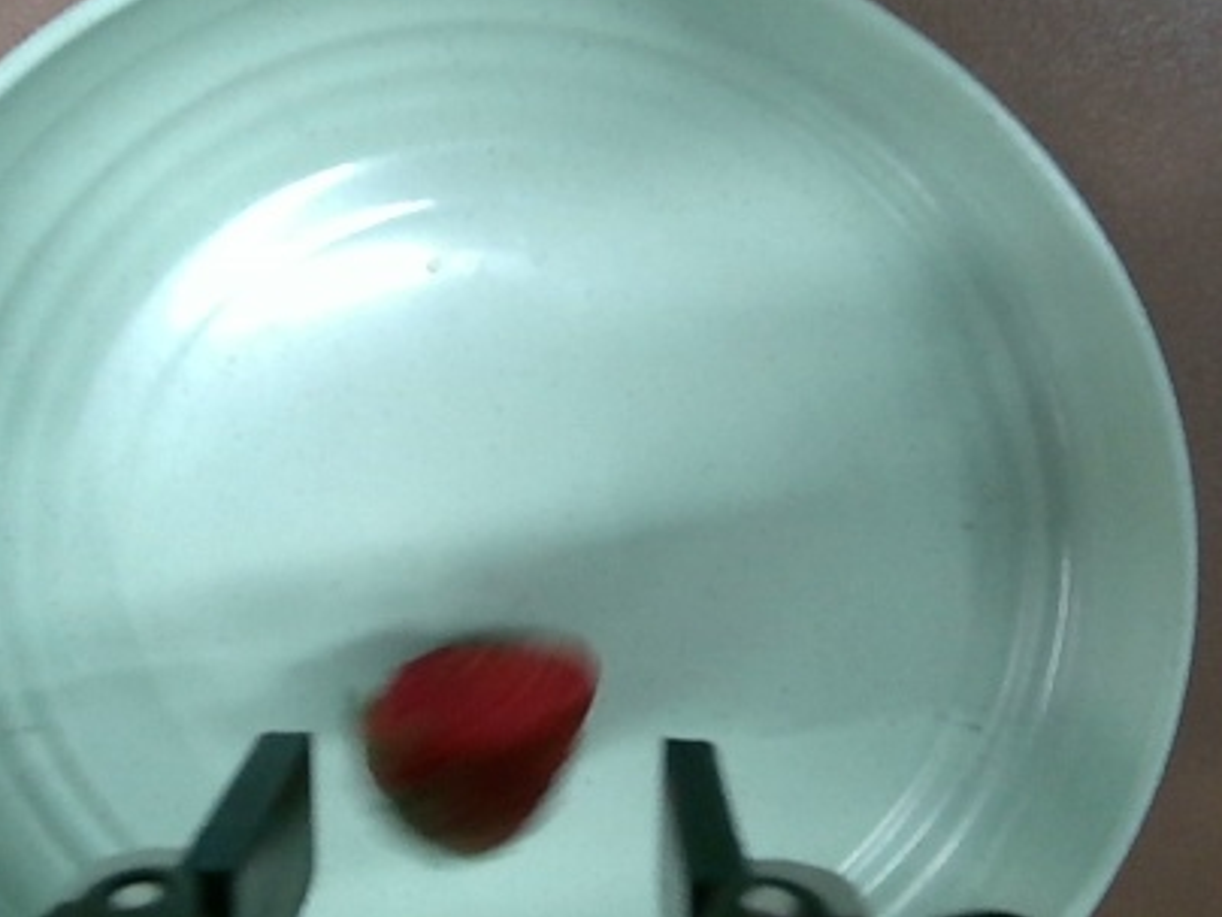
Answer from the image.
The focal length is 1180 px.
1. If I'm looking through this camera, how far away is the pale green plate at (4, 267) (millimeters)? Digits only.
164
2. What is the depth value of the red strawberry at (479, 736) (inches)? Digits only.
7
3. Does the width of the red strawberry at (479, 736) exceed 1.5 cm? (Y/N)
Y
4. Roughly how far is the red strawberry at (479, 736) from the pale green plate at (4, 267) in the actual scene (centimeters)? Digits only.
10
